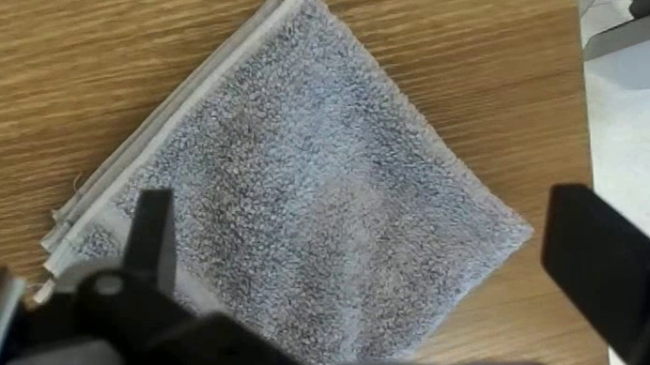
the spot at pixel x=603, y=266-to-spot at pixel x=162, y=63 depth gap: 7.0 in.
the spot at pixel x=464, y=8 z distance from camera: 13.9 in.
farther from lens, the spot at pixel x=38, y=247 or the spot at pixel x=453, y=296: The spot at pixel x=453, y=296.
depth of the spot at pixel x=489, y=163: 14.9 in.
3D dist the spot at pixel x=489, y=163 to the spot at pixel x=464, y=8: 3.3 in.
